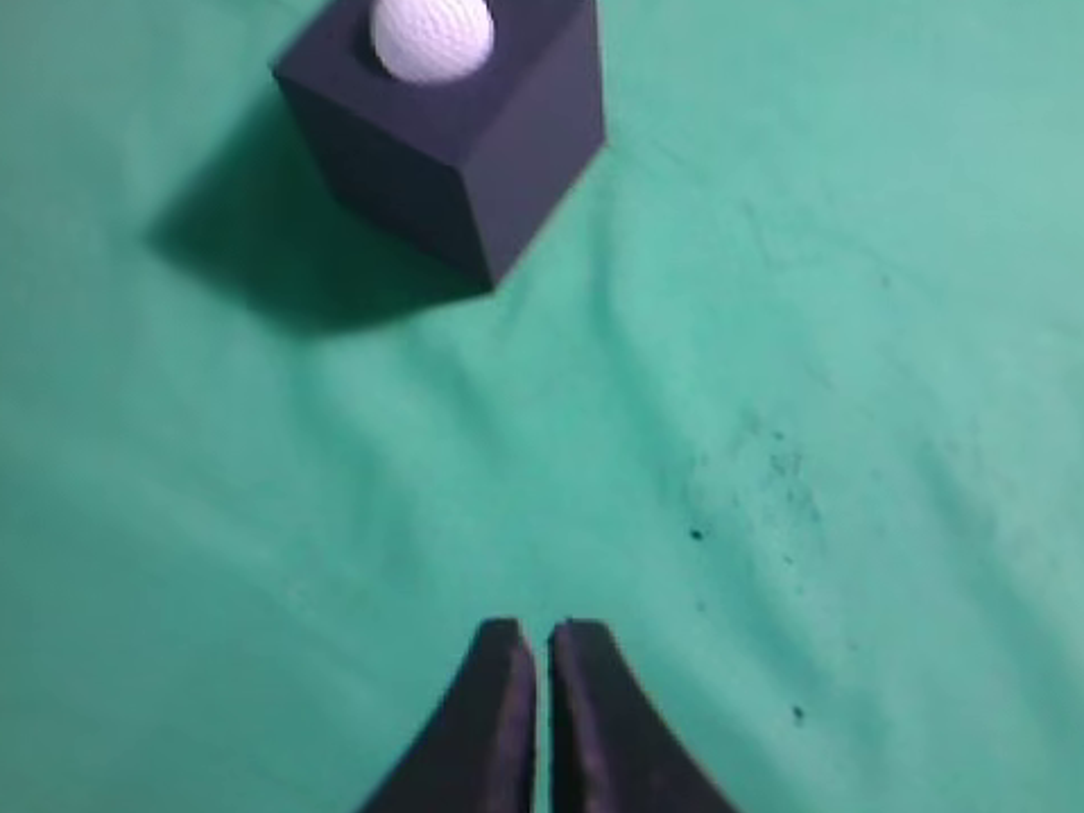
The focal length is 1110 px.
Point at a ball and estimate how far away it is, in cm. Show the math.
Pixel: (428, 21)
Edges: (370, 23), (492, 23)
Apparent size = 492 - 370 = 122 px
Actual size ≈ 4.0 cm
Depth = focal length · actual size / apparent size = 1110 · 4.0 / 122 = 36.4 cm
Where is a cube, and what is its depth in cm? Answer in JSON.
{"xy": [471, 127], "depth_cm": 36.0}
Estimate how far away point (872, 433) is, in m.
0.39
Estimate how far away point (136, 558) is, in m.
0.40
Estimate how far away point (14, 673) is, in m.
0.39
